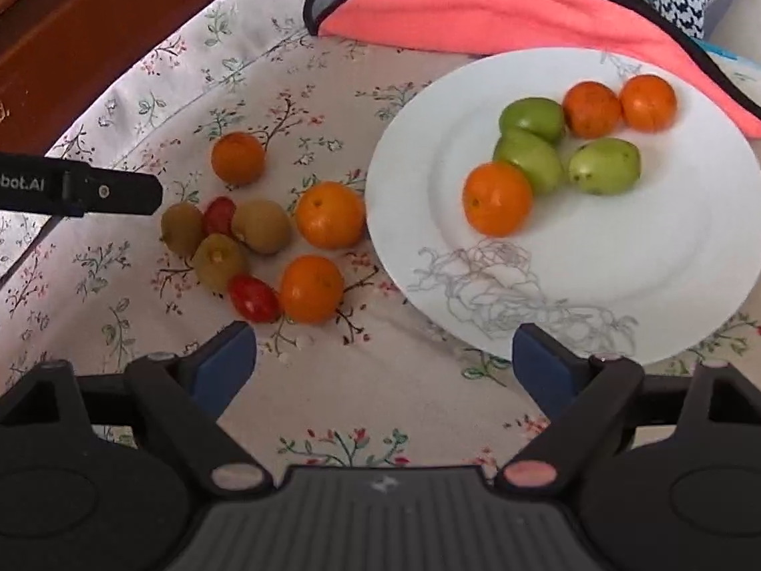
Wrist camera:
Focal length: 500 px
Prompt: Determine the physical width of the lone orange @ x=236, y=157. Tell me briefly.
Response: Side to side, the width of the lone orange @ x=236, y=157 is about 3.3 cm.

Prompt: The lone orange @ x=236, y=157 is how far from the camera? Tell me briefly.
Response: The lone orange @ x=236, y=157 has a depth from the camera of 27.5 cm.

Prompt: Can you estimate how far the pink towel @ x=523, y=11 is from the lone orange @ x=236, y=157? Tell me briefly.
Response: A string stretched from the lone orange @ x=236, y=157 to the pink towel @ x=523, y=11 would measure 20.7 cm.

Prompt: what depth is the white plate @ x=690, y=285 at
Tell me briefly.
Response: The camera sees the white plate @ x=690, y=285 at a depth of 18.0 cm.

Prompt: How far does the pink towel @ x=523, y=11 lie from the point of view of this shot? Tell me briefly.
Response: The pink towel @ x=523, y=11 lies at roughly 30.3 cm from the camera.

